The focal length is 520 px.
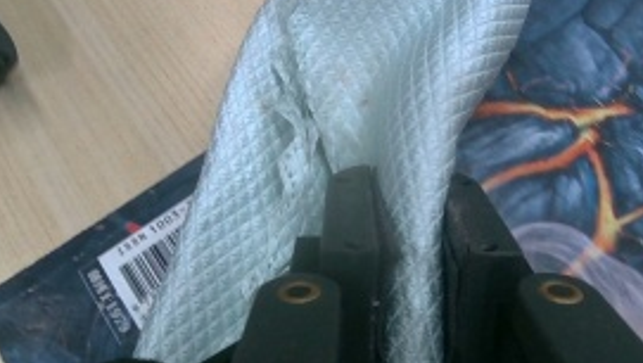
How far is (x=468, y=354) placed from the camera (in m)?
0.07

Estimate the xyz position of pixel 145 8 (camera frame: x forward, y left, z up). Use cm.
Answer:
(15.7, 5.2, 5.2)

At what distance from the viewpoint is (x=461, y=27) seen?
9.4cm

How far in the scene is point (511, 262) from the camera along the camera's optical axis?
0.07 metres

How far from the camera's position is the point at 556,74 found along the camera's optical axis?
12.7 centimetres

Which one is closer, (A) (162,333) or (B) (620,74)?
(A) (162,333)

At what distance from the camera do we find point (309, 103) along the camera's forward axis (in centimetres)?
10.5

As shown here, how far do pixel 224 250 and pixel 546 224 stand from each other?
70mm

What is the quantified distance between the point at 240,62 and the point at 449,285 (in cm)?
6.4

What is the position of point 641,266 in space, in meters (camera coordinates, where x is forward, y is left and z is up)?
(0.107, -0.069, -0.018)

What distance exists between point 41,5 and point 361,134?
0.390 ft

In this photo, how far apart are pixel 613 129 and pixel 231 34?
4.15 inches

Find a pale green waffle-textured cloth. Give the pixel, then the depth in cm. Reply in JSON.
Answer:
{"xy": [395, 43], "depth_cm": 10.3}

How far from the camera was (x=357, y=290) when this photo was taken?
7.2cm

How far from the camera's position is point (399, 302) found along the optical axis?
0.261ft

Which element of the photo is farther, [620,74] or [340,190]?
[620,74]

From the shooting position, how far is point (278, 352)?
0.06 m

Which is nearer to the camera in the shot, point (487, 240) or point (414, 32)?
point (487, 240)
